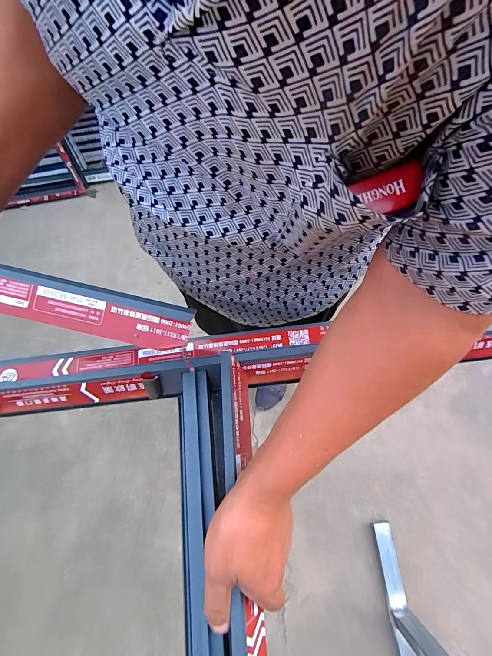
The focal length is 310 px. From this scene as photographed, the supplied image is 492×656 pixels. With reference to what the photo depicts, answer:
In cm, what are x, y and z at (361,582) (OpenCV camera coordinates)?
(37.5, 82.2, 101.5)

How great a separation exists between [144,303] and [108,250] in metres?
1.432

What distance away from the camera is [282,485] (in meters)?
0.270

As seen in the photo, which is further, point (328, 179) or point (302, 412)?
point (302, 412)

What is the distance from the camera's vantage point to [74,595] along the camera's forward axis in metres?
1.048

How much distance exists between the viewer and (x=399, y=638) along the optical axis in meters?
0.948

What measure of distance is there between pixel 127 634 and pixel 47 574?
0.327 metres

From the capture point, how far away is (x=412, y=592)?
96.5cm

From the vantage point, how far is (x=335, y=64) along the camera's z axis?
12.8 cm

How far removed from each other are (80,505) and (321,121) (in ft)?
4.509

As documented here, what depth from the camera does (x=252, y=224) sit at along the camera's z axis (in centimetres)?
25.9

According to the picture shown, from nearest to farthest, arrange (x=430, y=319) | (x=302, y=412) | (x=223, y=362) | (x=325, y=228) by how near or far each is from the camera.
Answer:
(x=325, y=228) → (x=430, y=319) → (x=302, y=412) → (x=223, y=362)

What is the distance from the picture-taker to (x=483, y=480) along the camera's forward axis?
1.109 m

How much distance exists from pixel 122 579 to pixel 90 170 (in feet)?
6.105

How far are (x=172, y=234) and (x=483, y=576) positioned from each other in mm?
1394

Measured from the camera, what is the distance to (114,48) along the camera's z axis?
162 mm

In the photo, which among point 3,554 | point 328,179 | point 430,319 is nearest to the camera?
point 328,179

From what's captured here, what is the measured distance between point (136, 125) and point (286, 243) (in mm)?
137

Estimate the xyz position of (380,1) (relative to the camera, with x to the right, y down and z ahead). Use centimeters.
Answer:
(4.8, -11.6, 10.8)

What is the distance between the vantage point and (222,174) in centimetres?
22.5

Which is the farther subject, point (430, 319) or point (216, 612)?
point (216, 612)

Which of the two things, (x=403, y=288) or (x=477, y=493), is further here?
(x=477, y=493)

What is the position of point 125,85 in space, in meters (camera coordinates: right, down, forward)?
(-0.072, -0.145, 0.184)
